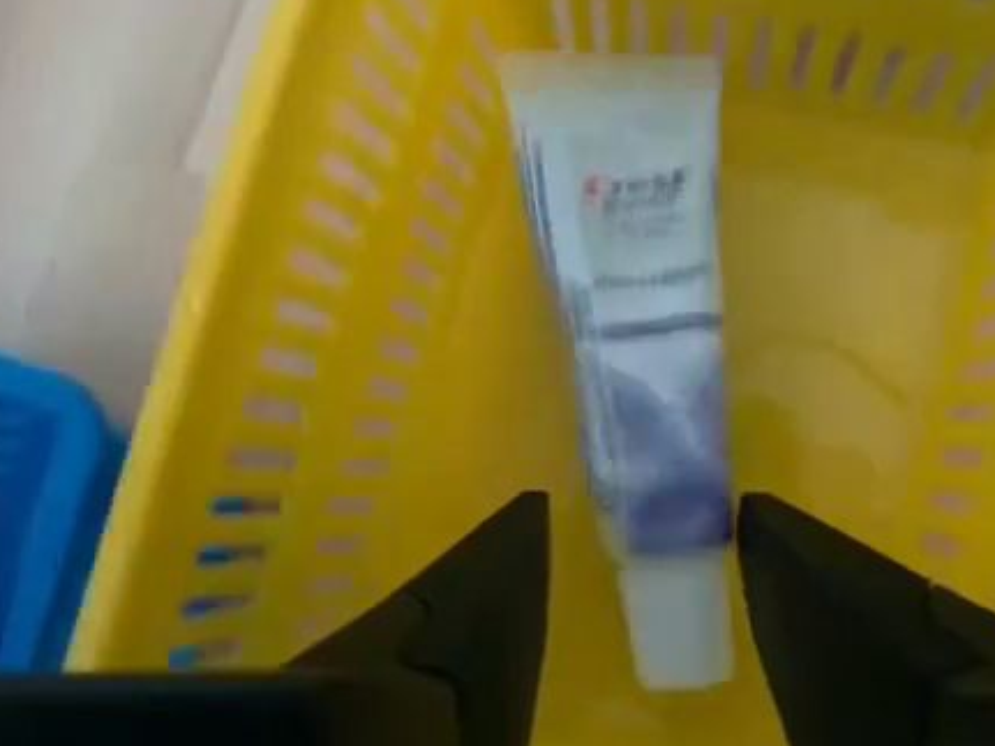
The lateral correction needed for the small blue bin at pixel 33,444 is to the left.
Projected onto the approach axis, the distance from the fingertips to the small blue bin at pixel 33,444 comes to 4.3 centimeters.
